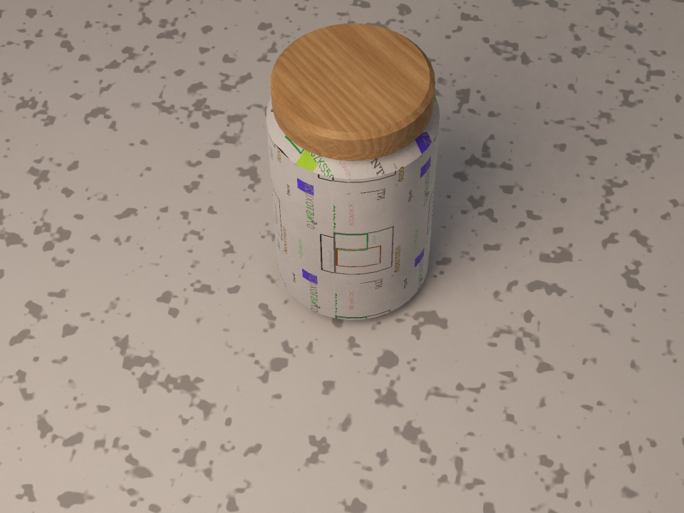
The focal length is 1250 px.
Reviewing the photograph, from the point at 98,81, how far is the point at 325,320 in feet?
0.61

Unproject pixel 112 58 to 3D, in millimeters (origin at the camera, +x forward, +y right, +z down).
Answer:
(636, -117, -101)

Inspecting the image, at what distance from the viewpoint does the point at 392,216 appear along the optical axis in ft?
1.58

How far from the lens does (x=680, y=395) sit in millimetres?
513

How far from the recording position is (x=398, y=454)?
1.632 ft

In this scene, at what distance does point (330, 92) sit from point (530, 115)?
181mm

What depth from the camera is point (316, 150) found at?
1.488ft

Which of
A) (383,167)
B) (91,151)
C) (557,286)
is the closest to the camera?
(383,167)

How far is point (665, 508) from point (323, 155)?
0.19 metres

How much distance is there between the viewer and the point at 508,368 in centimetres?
52.1

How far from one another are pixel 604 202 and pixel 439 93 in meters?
0.10

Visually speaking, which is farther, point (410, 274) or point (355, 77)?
point (410, 274)

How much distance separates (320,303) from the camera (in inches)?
20.67

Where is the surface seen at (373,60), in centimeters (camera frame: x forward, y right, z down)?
(46.7, 1.2, -7.3)

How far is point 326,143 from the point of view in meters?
0.45

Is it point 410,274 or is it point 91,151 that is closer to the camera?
point 410,274

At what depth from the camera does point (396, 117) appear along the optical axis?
0.45 m
